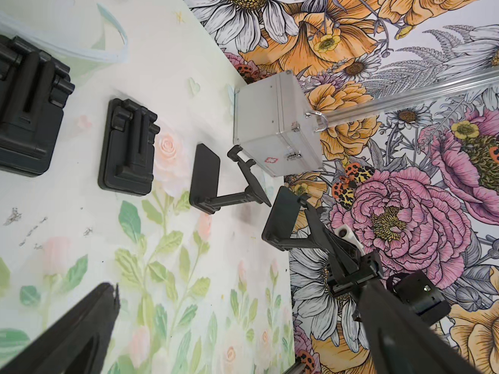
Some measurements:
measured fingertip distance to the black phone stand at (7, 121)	242 millimeters
